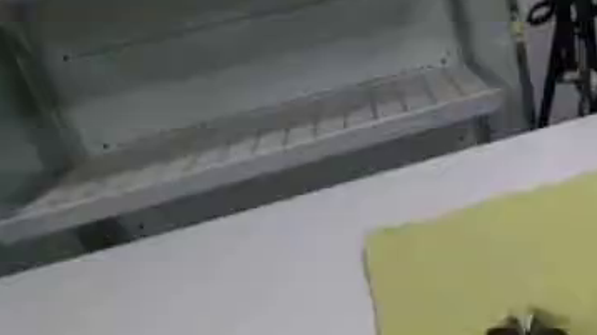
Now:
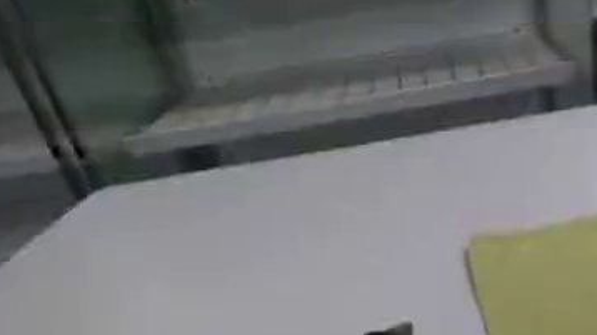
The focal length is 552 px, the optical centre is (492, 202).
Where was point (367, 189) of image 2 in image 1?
[254, 268]
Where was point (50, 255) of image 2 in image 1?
out of view
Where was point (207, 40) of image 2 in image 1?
[98, 103]
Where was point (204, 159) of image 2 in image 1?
[107, 234]
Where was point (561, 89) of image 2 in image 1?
[492, 117]
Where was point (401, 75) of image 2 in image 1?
[319, 120]
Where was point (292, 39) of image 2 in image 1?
[197, 92]
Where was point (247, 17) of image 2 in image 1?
[142, 73]
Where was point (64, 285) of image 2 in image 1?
out of view
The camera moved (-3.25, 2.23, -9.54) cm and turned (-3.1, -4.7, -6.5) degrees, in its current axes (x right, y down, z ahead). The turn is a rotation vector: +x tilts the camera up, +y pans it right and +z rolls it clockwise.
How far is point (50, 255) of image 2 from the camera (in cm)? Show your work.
In image 1: out of view, so can't triangulate
Estimated depth ~ 50.0 cm
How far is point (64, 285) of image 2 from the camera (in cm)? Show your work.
In image 1: out of view, so can't triangulate
Estimated depth ~ 45.2 cm
